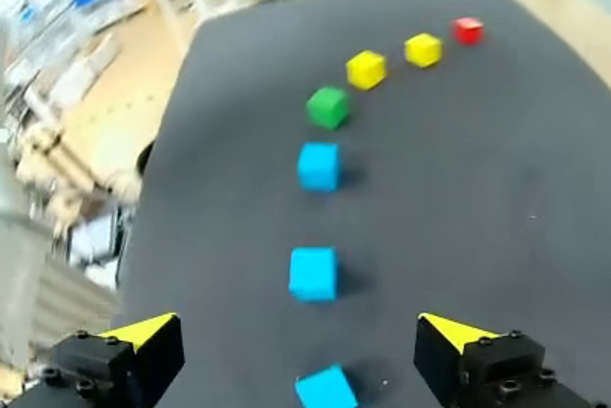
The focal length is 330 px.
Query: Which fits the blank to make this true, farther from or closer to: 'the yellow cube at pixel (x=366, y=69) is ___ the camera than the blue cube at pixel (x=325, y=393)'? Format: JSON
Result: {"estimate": "farther from"}
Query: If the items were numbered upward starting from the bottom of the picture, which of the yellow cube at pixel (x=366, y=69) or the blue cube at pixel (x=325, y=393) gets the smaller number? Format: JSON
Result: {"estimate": "the blue cube"}
